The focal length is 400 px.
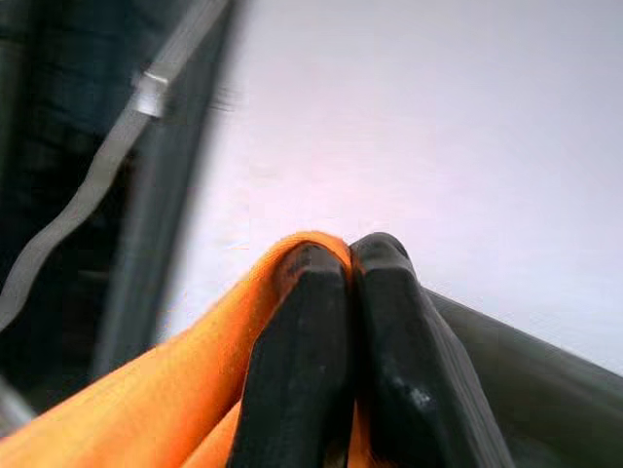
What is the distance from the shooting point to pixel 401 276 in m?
0.071

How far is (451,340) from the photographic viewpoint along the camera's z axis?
65mm

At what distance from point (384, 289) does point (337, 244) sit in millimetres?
24

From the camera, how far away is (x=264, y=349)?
62 millimetres

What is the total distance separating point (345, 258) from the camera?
3.29 inches

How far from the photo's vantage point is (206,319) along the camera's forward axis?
90 mm

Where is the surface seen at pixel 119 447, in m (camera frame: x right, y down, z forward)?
(-0.038, 0.043, 0.077)

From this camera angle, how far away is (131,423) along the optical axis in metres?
0.080

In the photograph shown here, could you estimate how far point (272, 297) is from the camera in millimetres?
88

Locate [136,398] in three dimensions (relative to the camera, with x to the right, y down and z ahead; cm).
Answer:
(-3.7, 3.6, 8.3)

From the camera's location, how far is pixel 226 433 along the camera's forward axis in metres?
0.072

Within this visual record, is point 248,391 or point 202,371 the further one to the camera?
point 202,371

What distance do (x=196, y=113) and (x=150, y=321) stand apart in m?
0.396

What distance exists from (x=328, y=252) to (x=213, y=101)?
0.629 metres

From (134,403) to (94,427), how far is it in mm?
11

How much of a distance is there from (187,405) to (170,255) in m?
0.687

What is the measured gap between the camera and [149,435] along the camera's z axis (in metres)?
0.077

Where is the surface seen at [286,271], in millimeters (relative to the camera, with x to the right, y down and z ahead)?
(-5, 9, 82)
